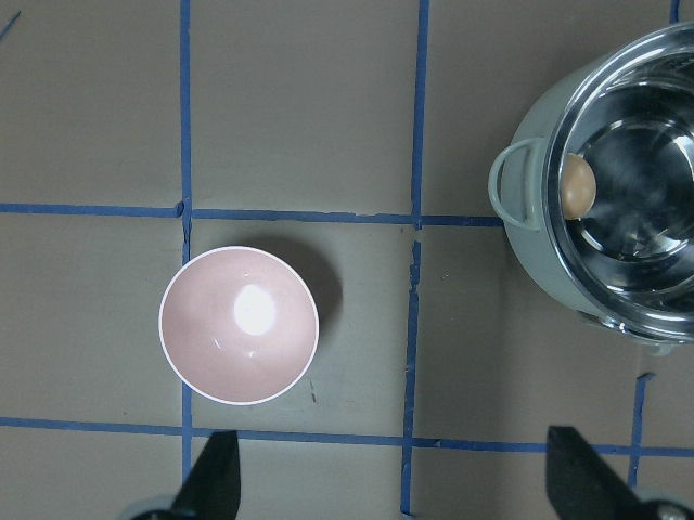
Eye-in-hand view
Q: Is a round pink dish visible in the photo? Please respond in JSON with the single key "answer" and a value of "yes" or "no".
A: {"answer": "yes"}
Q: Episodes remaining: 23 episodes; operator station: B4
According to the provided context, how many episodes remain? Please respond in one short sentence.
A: There are 23 episodes remaining.
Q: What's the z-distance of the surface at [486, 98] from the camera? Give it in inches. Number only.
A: 19.7
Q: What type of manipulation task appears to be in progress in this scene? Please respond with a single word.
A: Transferring
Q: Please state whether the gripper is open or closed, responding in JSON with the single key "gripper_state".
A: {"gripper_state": "open"}
